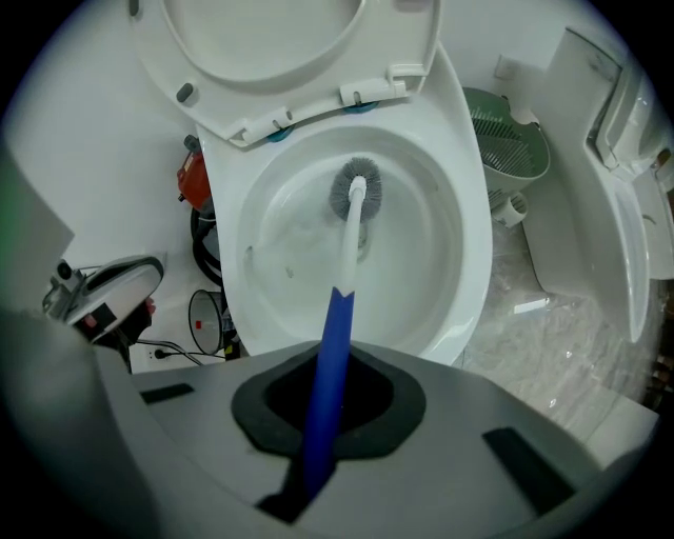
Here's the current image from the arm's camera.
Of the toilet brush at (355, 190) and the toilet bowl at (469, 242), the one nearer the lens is the toilet bowl.
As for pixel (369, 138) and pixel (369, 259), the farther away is pixel (369, 259).
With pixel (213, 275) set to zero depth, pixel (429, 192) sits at -0.381 meters.
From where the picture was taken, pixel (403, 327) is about 0.211 meters away.
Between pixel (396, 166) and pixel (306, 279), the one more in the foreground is pixel (396, 166).
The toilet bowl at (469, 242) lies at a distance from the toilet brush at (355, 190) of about 0.162 meters.
